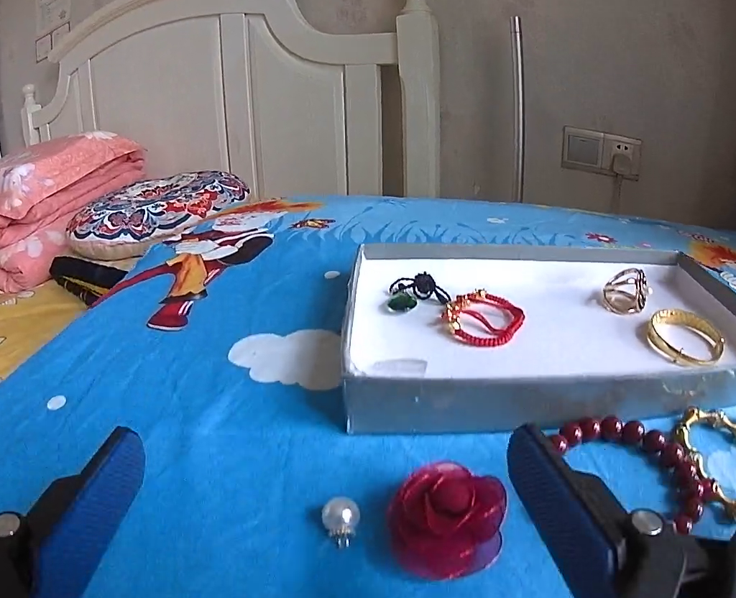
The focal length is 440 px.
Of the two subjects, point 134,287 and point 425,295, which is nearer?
point 425,295

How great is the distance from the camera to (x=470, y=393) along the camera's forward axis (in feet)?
0.60

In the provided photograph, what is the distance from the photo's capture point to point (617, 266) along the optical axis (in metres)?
0.33

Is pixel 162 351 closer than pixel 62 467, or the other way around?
pixel 62 467

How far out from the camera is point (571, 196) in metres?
0.86

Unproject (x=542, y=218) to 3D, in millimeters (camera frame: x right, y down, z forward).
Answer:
(218, -99, 517)

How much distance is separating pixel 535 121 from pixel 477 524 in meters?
0.88

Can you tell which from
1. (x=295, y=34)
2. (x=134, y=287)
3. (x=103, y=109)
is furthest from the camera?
(x=103, y=109)

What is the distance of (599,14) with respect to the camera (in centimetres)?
68.0

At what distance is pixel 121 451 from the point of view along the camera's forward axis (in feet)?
0.29

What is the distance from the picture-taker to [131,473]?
9.4cm

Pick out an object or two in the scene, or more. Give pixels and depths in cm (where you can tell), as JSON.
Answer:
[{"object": "blue cartoon bedspread", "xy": [199, 409], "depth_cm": 21.1}, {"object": "red cord bracelet", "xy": [483, 319]}, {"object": "red fabric rose", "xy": [447, 513], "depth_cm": 13.2}, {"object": "small pearl bead", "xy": [341, 515], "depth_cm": 14.5}]

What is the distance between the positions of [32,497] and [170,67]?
46.22 inches

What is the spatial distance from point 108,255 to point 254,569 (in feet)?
2.25

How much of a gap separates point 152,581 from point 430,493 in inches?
4.12

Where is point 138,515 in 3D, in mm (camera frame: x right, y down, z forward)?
(-91, 88, 146)

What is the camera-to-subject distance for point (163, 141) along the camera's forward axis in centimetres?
109.6

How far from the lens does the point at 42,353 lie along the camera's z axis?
10.00 inches
